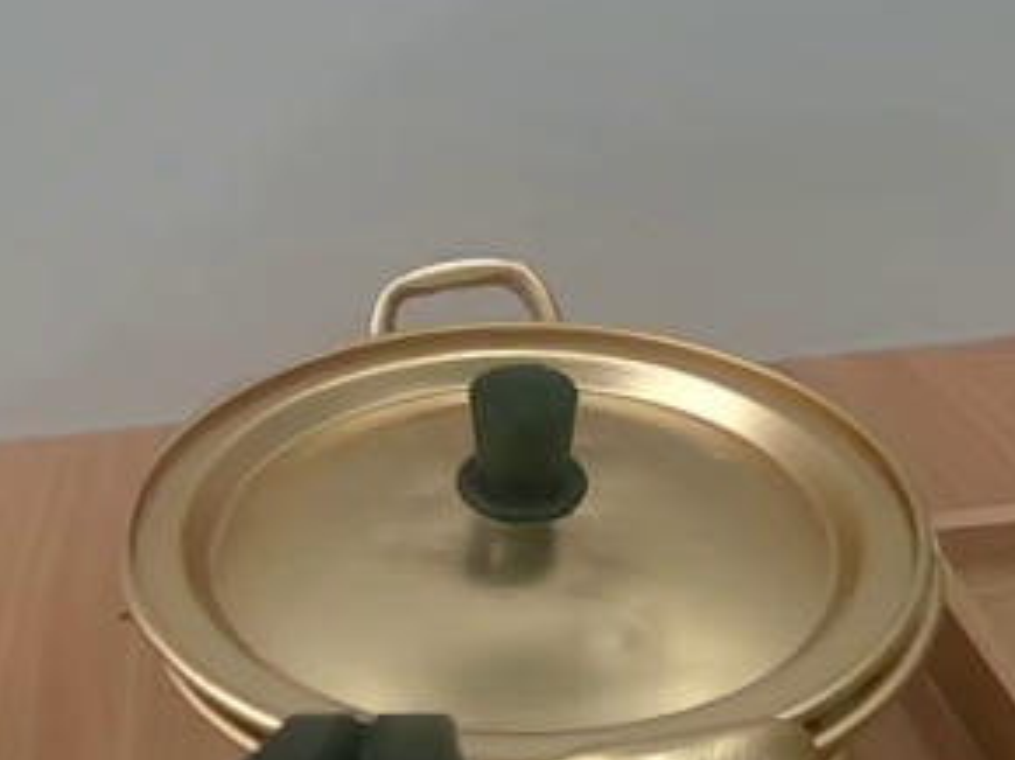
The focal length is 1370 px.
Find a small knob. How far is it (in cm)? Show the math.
Position in the image: (523, 446)
Edge pixels: (521, 362), (521, 520)
Span in pixels = 520 - 362 = 158 px
Real span ≈ 3.3 cm
Distance from the camera = focal length * real span / span in pixels = 1370 * 3.3 / 158 = 28.6 cm
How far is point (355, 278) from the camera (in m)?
0.48
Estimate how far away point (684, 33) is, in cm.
45.7
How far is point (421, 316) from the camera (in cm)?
49.6
